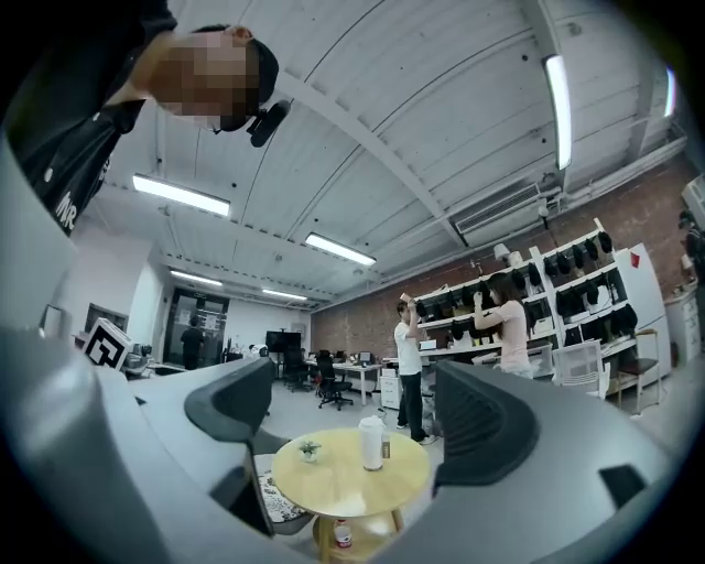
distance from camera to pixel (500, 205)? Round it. 1.7 metres.
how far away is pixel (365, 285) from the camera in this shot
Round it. 4.5 metres.
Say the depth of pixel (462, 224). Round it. 2.1 metres.
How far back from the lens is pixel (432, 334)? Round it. 2.7 metres.
